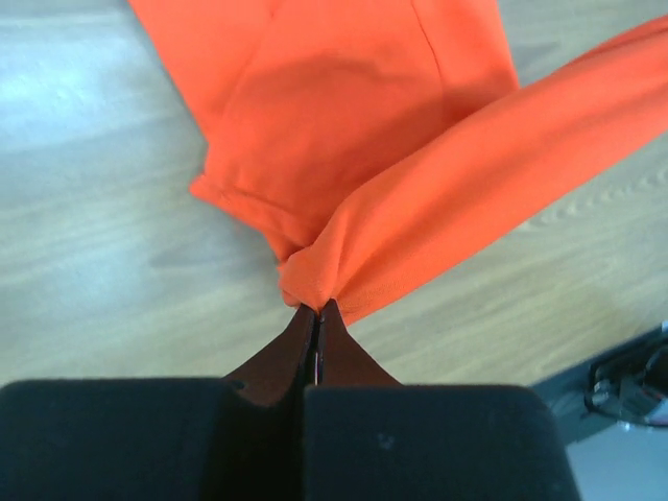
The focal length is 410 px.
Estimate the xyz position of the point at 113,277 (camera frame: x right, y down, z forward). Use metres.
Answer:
(-0.137, 0.013, 0.248)

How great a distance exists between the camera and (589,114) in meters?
0.152

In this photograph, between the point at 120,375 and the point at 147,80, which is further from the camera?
the point at 120,375

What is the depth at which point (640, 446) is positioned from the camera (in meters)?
0.577

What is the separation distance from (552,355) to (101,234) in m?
0.430

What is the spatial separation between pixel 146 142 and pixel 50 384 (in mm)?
225

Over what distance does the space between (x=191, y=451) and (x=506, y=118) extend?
155 mm

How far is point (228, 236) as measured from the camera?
0.264 metres

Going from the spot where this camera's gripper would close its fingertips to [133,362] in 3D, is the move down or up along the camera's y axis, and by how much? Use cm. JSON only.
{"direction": "down", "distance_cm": 5.5}

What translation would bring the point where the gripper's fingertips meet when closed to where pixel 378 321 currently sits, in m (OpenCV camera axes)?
(0.039, 0.037, 0.182)

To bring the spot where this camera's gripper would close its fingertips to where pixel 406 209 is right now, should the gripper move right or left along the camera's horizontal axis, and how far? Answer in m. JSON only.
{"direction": "right", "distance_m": 0.032}

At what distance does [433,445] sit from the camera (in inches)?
1.21

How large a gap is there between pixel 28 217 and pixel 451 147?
0.734 feet

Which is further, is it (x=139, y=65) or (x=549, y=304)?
(x=549, y=304)

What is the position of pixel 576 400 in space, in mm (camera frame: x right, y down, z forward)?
(282, 169, 475)

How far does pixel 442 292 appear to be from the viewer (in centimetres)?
34.4

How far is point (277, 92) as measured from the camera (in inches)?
9.30

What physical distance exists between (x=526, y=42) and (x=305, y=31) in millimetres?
168

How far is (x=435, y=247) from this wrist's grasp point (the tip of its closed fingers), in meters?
0.049

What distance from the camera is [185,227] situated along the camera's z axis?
25.2 cm

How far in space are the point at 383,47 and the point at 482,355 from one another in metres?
0.287

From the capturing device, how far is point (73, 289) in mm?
242

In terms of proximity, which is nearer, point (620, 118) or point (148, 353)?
point (620, 118)

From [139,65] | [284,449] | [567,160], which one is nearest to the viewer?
[284,449]

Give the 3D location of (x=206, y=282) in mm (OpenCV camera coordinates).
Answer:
(-87, 17, 270)

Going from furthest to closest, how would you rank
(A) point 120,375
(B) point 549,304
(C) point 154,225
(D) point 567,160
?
(B) point 549,304 → (A) point 120,375 → (C) point 154,225 → (D) point 567,160

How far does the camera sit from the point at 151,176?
23.6cm
